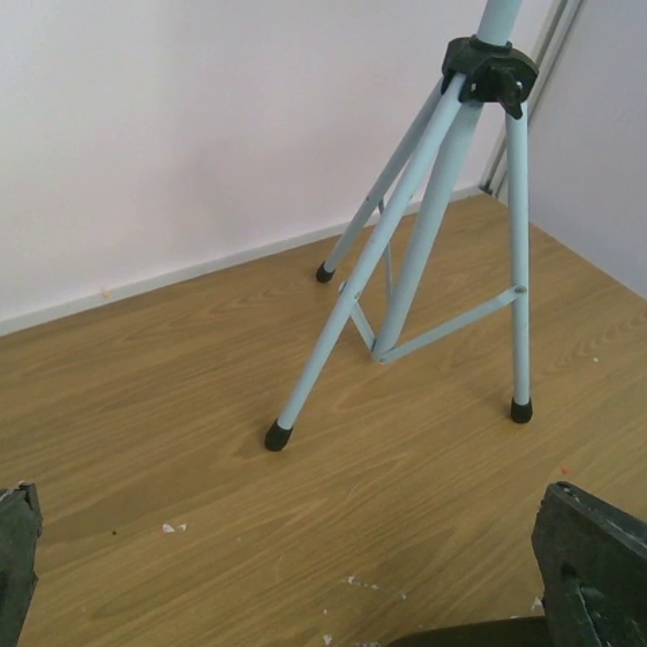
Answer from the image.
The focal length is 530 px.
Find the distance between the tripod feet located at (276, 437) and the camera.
approximately 0.443 m
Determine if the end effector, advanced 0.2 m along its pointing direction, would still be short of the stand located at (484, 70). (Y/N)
Y
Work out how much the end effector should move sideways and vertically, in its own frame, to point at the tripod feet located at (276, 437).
left: 0.003 m and down: 0.201 m
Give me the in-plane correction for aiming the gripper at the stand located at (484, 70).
right: 0.119 m and up: 0.076 m
